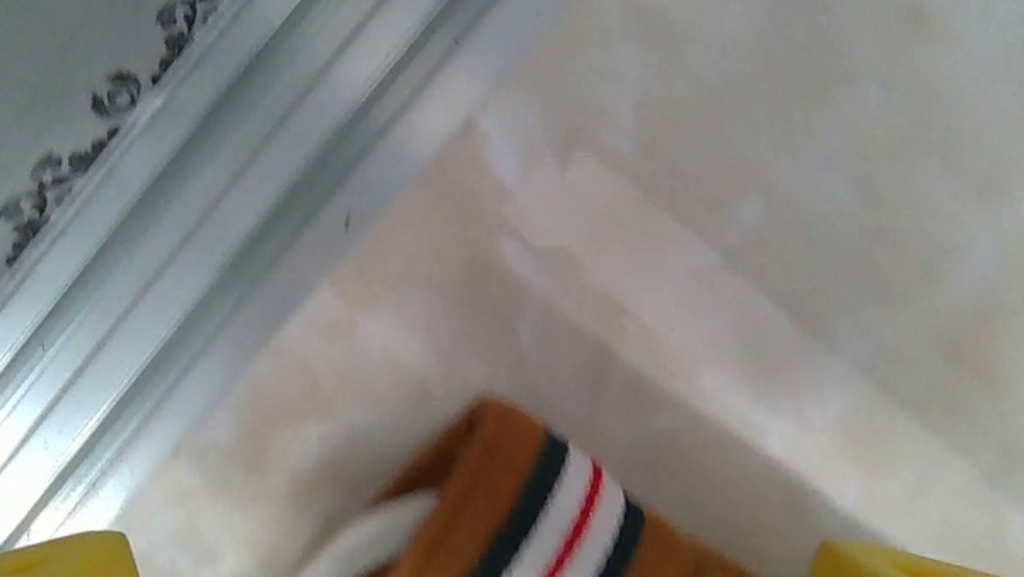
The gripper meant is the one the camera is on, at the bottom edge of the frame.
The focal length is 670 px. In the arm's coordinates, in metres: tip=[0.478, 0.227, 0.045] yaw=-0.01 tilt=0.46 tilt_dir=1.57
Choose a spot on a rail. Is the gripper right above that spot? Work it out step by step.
Rail: at (273, 132)
Going straight down, the gripper lands at: (472, 547)
Offset right in the picture ~ -0.038 m
Offset up in the picture ~ 0.071 m
Picture right, in the arm's axes = (cos(yaw), sin(yaw)) = (cos(-0.01), sin(-0.01)) = (1.000, -0.010)
Picture up, in the arm's axes = (-sin(yaw), cos(yaw)) = (0.010, 1.000)
Move = offset right * picture right + offset up * picture up = -0.038 * (1.000, -0.010) + 0.071 * (0.010, 1.000) = (-0.037, 0.071) m
Target = tip + move = (0.478, 0.227) + (-0.037, 0.071) = (0.441, 0.298) m
Distance to move = sqrt((-0.037)**2 + 0.071**2) = 0.080 m
Lined up (within 0.02 m)? 0.080 >= 0.02, so no
